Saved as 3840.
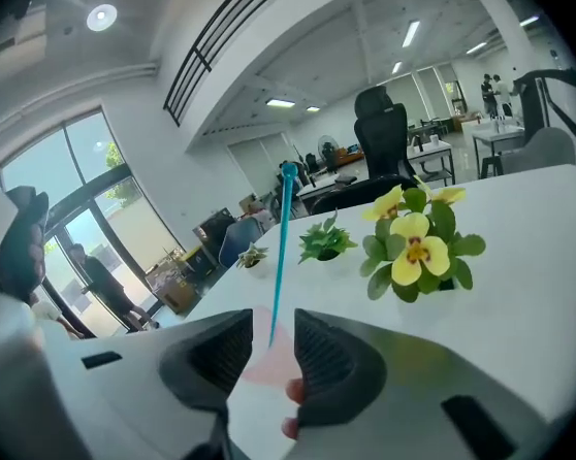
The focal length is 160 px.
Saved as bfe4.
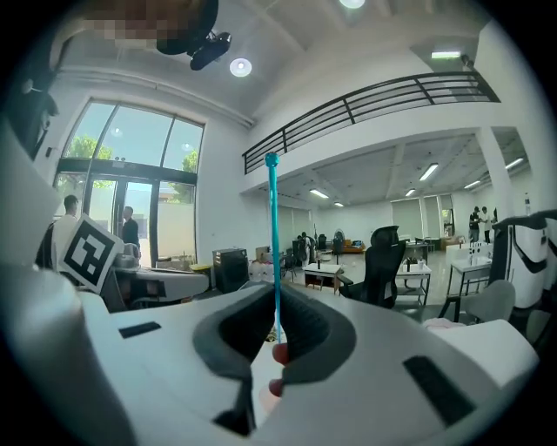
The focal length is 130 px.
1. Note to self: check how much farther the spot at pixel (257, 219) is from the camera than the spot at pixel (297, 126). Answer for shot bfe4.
1.46 metres
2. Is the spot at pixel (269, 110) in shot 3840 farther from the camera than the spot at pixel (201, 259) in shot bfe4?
yes
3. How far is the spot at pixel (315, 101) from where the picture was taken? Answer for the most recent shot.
2.26 metres
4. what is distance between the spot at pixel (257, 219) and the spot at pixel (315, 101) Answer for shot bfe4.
3.42 metres
